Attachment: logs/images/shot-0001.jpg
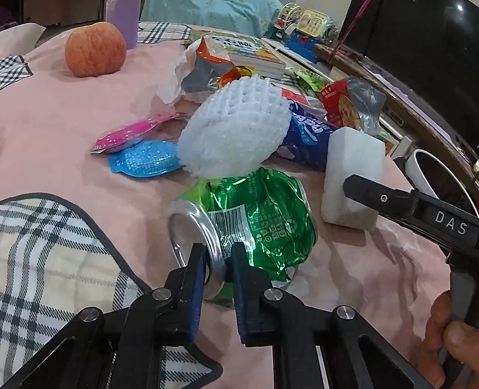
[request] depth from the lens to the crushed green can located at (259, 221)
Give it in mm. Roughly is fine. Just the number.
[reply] 132
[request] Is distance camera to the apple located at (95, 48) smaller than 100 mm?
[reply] No.
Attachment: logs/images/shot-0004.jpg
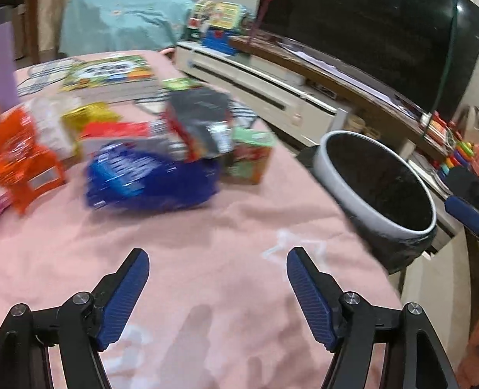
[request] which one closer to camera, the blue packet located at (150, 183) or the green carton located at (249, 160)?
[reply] blue packet
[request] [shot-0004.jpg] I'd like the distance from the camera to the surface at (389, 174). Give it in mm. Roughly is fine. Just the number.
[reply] 356
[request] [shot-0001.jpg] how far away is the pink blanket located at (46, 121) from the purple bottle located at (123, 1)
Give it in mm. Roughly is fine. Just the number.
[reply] 262
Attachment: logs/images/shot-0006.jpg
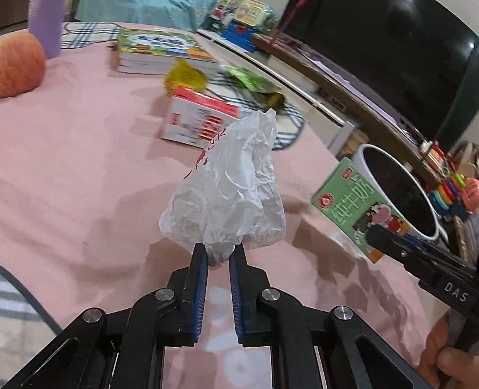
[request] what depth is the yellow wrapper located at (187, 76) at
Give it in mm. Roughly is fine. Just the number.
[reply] 245
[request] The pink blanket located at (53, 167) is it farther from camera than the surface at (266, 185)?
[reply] Yes.
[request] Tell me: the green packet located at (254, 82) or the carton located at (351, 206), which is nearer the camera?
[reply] carton
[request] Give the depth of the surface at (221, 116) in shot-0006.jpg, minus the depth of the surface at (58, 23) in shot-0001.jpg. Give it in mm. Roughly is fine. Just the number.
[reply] -1735
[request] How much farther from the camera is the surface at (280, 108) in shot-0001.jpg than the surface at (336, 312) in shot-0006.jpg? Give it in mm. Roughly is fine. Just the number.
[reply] 67
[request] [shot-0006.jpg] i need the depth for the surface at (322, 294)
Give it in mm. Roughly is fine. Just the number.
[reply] 175
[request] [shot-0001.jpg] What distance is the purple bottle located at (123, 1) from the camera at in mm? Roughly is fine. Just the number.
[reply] 264
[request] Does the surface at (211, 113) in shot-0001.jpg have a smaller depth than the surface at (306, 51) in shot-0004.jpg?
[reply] Yes.
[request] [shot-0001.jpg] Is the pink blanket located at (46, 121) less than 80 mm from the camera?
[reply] No.
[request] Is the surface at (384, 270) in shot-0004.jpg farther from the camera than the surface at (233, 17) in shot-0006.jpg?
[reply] No.
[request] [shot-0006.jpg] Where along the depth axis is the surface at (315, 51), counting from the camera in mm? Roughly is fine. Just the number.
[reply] 1156
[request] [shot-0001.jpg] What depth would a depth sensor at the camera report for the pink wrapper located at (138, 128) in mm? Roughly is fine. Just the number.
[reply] 175
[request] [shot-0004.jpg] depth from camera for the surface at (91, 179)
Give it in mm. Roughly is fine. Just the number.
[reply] 153
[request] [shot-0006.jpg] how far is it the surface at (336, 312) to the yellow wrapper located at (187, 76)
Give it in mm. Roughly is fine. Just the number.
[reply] 264
